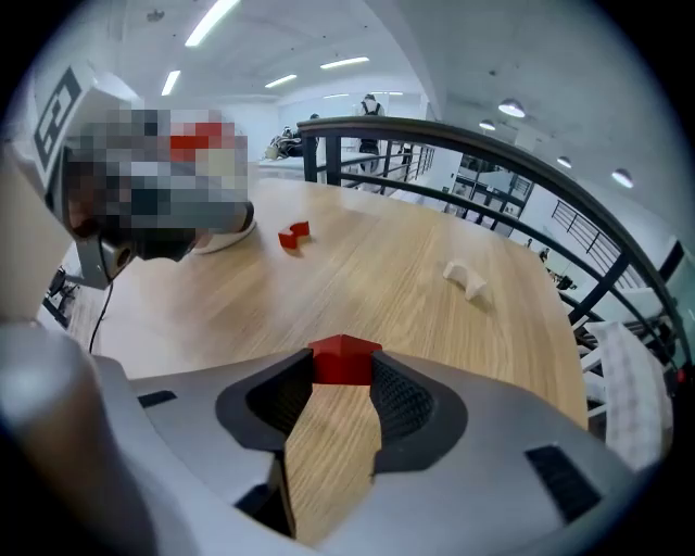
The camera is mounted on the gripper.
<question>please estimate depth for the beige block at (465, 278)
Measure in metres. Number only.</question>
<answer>0.227</answer>
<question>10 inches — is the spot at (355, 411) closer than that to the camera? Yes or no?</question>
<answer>Yes</answer>
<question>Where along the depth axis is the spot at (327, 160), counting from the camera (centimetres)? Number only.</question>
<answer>66.4</answer>
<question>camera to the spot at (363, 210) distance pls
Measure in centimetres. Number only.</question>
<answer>43.1</answer>
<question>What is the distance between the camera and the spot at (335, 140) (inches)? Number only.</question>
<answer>23.2</answer>
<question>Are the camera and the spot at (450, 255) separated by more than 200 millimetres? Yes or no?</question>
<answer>Yes</answer>
